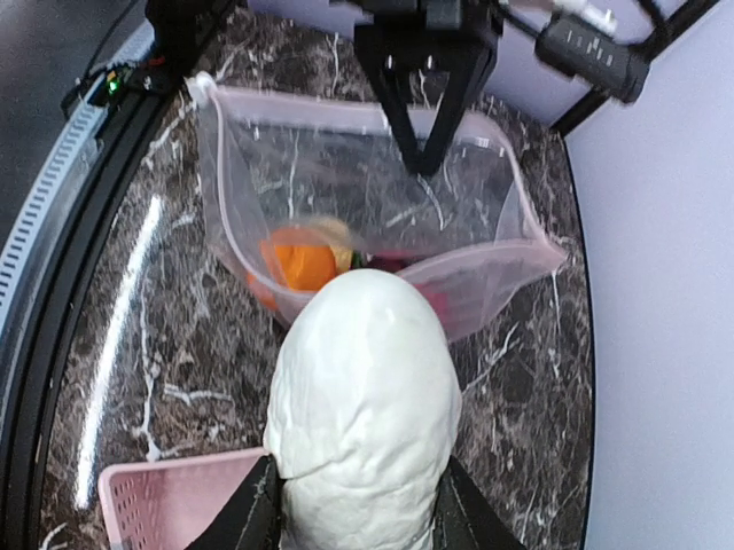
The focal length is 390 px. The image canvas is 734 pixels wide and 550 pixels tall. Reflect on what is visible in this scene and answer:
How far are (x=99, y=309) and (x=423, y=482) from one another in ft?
1.275

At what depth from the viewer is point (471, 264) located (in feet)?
0.529

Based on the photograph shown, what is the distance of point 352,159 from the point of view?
0.222 meters

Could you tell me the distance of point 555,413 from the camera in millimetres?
491

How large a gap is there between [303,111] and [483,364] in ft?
1.302

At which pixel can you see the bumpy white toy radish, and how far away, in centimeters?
(361, 391), 8.0 centimeters

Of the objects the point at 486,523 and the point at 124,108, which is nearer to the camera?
the point at 486,523

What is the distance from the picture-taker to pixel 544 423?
479 millimetres

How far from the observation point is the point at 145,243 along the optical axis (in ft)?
1.272

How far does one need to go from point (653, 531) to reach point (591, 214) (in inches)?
22.09

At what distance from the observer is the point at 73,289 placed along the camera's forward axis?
344 millimetres

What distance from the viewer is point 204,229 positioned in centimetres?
41.8

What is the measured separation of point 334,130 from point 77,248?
1.099ft

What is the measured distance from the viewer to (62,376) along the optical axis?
12.28 inches

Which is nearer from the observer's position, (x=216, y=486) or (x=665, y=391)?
(x=216, y=486)

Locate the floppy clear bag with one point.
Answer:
[334, 195]

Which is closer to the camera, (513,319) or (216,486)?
(216,486)

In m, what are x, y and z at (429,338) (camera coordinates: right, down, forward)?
(0.017, 0.015, 0.090)

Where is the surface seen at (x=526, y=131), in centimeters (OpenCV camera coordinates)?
(33.9, -28.7, 69.5)
